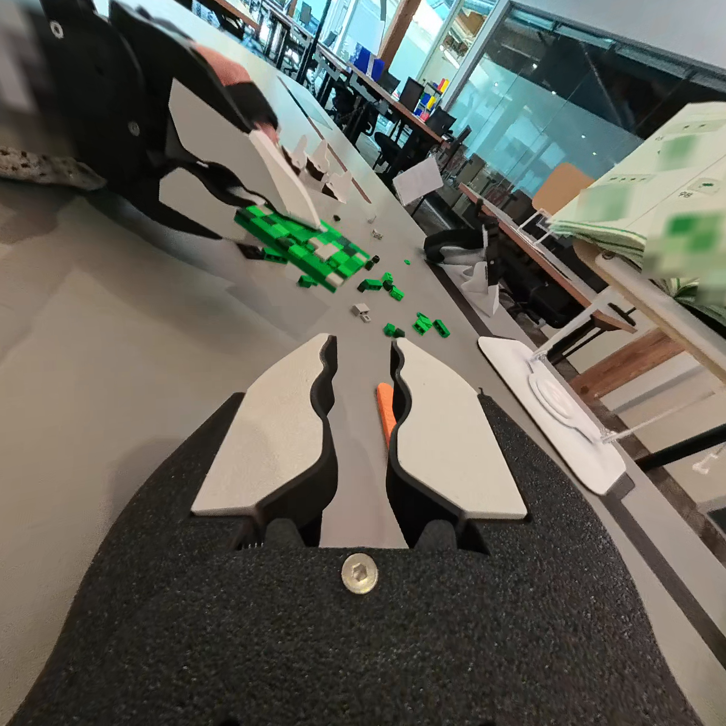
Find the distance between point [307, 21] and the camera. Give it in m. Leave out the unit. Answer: 4.61
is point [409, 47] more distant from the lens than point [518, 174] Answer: yes
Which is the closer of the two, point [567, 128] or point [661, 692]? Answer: point [661, 692]
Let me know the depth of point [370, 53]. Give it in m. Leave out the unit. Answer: 3.00
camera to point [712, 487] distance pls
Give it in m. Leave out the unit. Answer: 2.59
